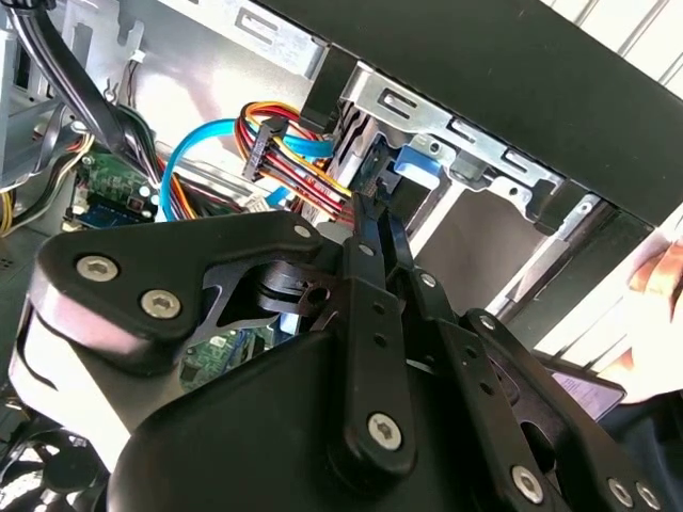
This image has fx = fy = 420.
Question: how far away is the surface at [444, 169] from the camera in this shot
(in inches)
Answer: about 6.2 inches

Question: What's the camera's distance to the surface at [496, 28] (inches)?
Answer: about 4.6 inches

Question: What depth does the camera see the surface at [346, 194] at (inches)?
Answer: about 6.2 inches

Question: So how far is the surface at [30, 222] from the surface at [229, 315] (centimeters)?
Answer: about 32.1 centimeters

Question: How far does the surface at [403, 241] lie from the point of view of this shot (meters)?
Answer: about 0.142 meters

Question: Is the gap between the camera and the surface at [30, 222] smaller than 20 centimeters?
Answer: no

